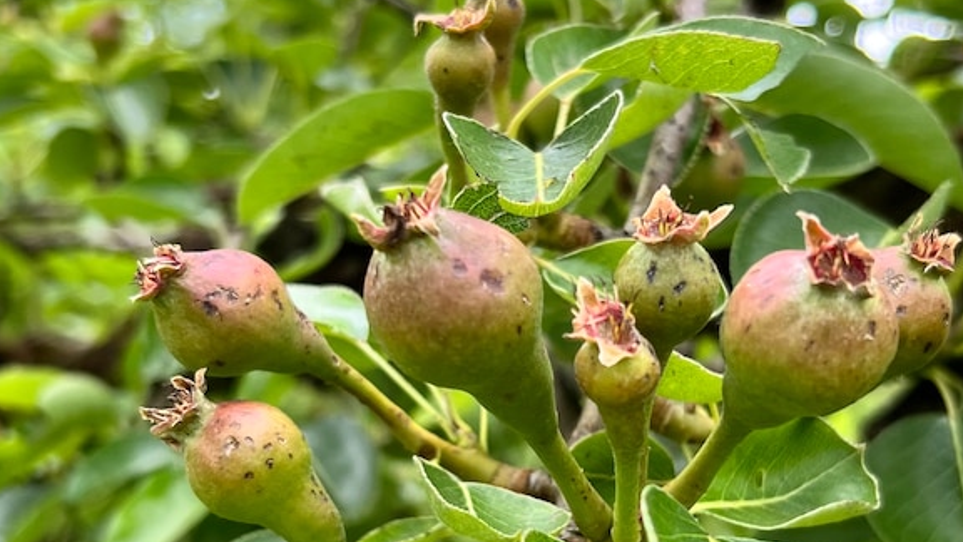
Checking: how far is the red blushed fruit @ <462, 306> from my camera right now?

229 millimetres

the depth at the dried sepal @ <676, 221>?

241 millimetres

Measured from the camera, is the point at <490, 308> farther than the point at <719, 57>? (Y/N)

N

The fruit stem @ <423, 435> is how far from the camera?

288 millimetres

